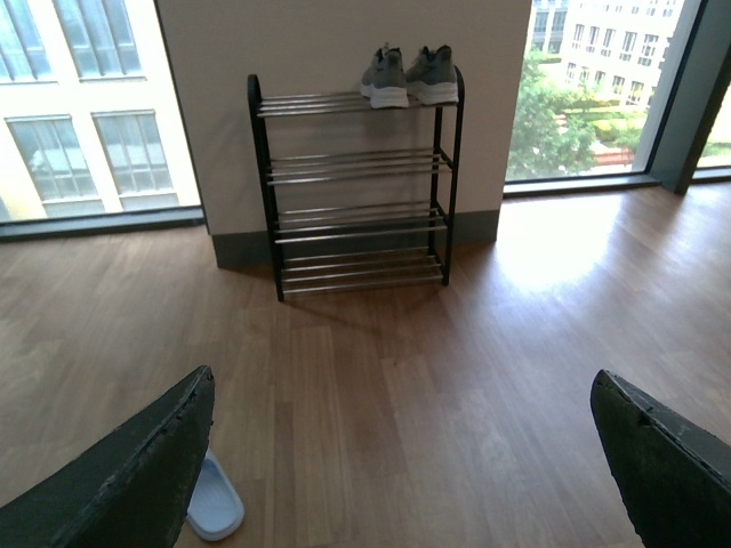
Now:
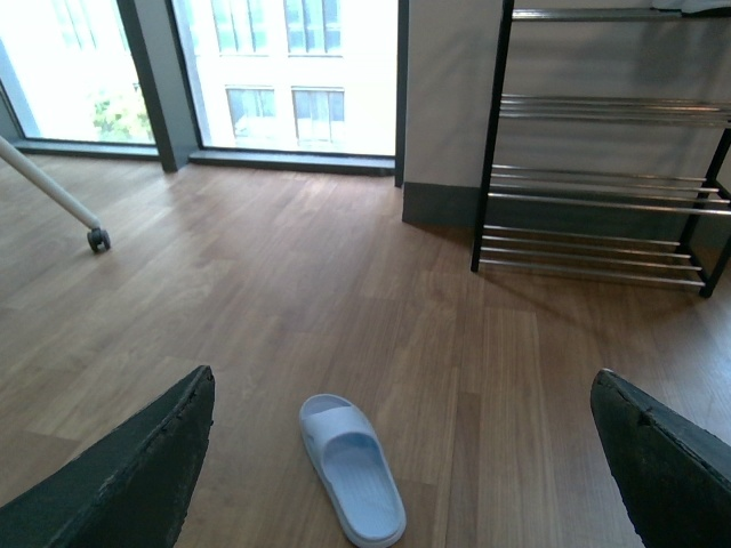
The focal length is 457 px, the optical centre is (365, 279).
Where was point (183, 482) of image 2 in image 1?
on the gripper
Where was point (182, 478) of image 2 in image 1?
on the gripper
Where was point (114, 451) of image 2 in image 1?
on the gripper
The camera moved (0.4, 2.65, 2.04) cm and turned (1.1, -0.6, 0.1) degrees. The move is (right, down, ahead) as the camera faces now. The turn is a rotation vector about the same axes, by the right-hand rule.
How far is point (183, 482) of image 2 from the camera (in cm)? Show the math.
In image 1: it moves with the camera, so can't triangulate
Depth ≈ 8.4 cm
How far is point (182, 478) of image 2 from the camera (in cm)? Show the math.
In image 1: it moves with the camera, so can't triangulate
Depth ≈ 8.4 cm
